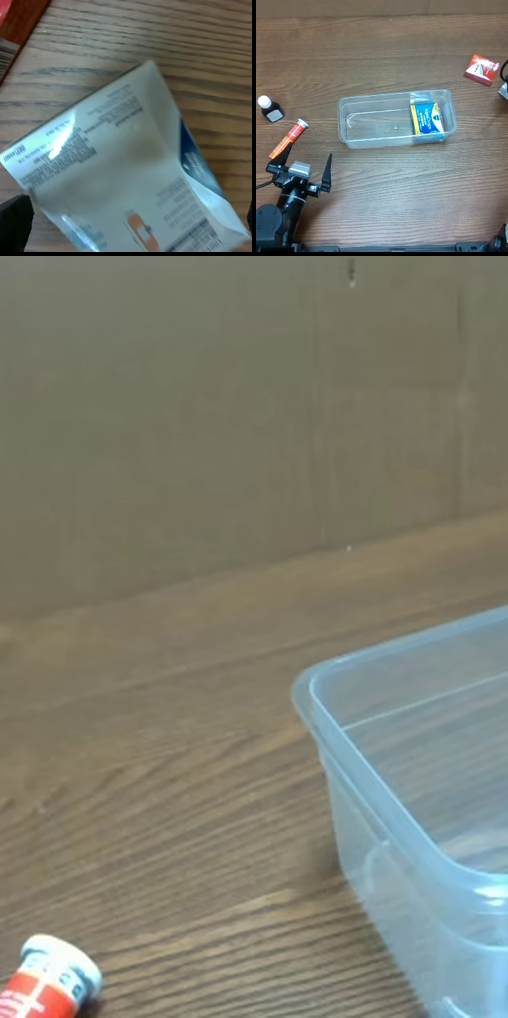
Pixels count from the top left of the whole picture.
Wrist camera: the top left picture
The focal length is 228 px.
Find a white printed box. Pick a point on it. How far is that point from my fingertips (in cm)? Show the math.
Where the fingertips would meet: pixel (136, 208), depth ≈ 9.5 cm
White printed box: pixel (118, 161), depth ≈ 10.2 cm
Ahead = object depth - fingertip depth = 10.2 - 9.5 = 0.7 cm
Right of the fingertips ≈ -0.8 cm
Down from the fingertips ≈ -1.9 cm
Straight-line distance = sqrt(ahead^2 + right^2 + down^2) = sqrt(0.7^2 + (-0.8)^2 + (-1.9)^2) = 2.2 cm
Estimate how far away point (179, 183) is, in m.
0.11
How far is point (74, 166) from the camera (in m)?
0.10
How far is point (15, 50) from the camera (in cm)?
12.0
